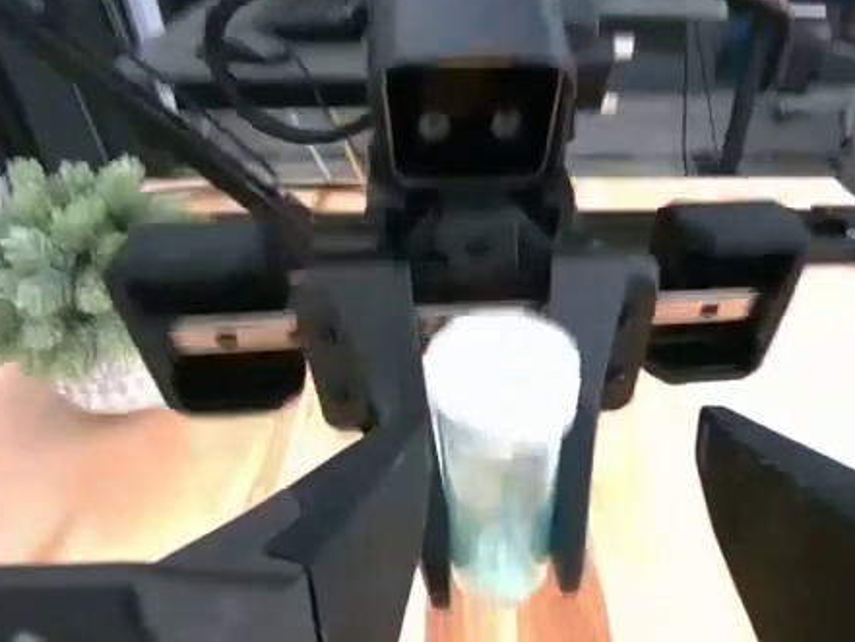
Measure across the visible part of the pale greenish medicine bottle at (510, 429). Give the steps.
True size ~ 6.0 cm
Endpoints: (495, 311), (533, 594)
Size in the image = sqrt((533 - 495)**2 + (594 - 311)**2) = 286 px
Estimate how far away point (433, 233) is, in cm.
16.2
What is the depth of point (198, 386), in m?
0.173
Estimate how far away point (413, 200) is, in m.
0.173
